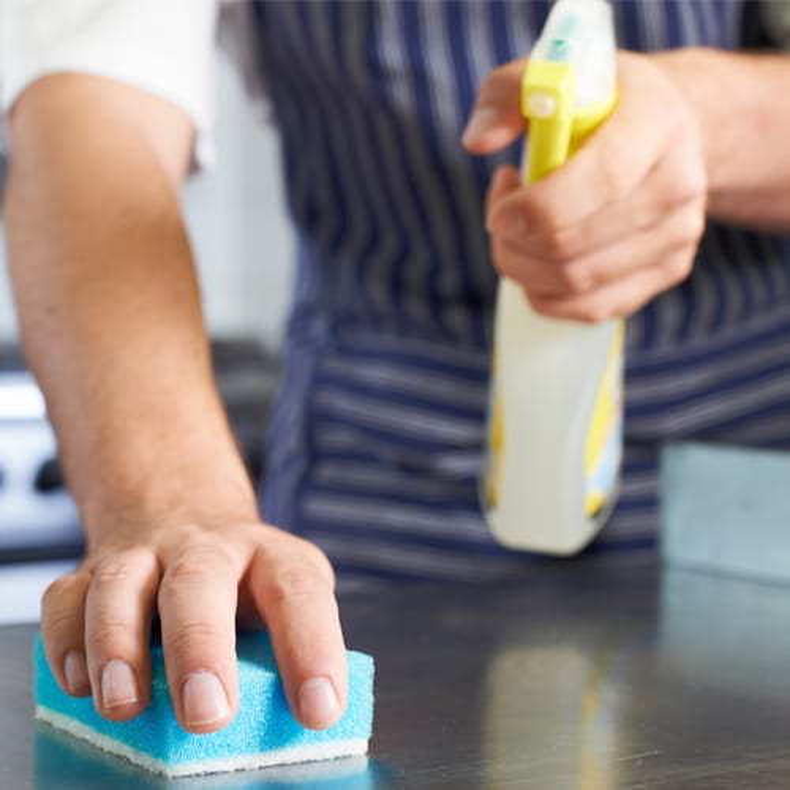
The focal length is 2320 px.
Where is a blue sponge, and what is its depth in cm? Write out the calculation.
Pixel: (226, 744)
Opposite edges: (37, 716), (372, 719)
Size in pixels = √((372 − 37)² + (719 − 716)²) = 335 px
Real size ≈ 10.5 cm
Distance = focal length × real size ÷ size in pixels = 2320 × 10.5 ÷ 335 = 72.7 cm
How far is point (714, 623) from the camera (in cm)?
94.0
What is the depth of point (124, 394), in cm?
88.2
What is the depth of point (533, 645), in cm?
88.9
